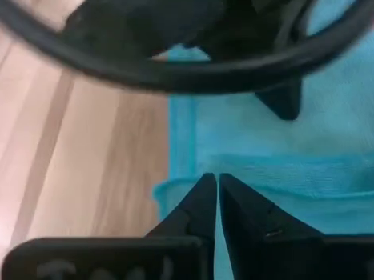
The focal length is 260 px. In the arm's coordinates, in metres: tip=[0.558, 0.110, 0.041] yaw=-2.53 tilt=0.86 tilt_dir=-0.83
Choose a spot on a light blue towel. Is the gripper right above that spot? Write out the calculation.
Light blue towel: pixel (335, 144)
Spot straight below the gripper: (220, 208)
Offset right in the image ≈ 0.070 m
Offset up in the image ≈ 0.036 m
Image right, in the arm's axes = (cos(yaw), sin(yaw)) = (cos(-2.53), sin(-2.53)) = (-0.819, -0.574)
Image up, in the arm's axes = (-sin(yaw), cos(yaw)) = (0.574, -0.819)
Move = offset right × image right + offset up × image up = 0.070 × (-0.819, -0.574) + 0.036 × (0.574, -0.819) = (-0.037, -0.070) m
Target = tip + move = (0.558, 0.110) + (-0.037, -0.070) = (0.521, 0.040) m
Distance to move = √((-0.037)² + (-0.070)²) = 0.079 m
Lined up (within 0.02 m)? 0.079 ≥ 0.02, so no
